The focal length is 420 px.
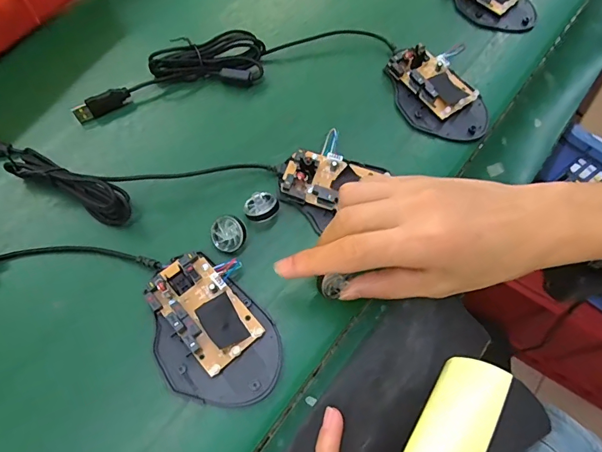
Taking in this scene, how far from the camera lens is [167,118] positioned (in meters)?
0.364

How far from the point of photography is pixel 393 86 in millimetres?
384

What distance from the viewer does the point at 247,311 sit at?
28.7cm

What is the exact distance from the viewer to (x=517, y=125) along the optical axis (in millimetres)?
369

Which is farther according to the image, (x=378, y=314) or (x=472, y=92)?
(x=472, y=92)

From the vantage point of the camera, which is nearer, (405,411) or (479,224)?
(479,224)

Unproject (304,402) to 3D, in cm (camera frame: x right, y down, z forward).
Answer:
(0.3, 11.2, 26.8)

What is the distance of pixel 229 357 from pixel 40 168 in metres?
0.193

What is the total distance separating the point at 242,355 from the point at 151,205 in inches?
5.45

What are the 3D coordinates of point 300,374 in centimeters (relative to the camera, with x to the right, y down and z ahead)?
(0.0, 9.9, 28.2)

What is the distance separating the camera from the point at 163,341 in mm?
281

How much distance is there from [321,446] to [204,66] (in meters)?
0.312

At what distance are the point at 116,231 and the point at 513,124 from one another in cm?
34.3

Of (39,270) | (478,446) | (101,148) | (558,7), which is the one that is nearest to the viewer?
(478,446)

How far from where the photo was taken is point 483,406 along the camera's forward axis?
23.0cm

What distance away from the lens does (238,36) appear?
0.374m

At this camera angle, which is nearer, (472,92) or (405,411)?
(405,411)

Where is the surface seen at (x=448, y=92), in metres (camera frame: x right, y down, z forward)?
(0.131, -0.119, 0.372)

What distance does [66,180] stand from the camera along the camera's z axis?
312mm

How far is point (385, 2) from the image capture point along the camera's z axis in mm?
455

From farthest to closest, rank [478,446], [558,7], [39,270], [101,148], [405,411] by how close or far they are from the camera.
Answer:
[558,7]
[101,148]
[39,270]
[405,411]
[478,446]

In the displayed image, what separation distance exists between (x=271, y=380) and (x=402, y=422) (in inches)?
3.47

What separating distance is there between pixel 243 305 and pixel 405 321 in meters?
0.111
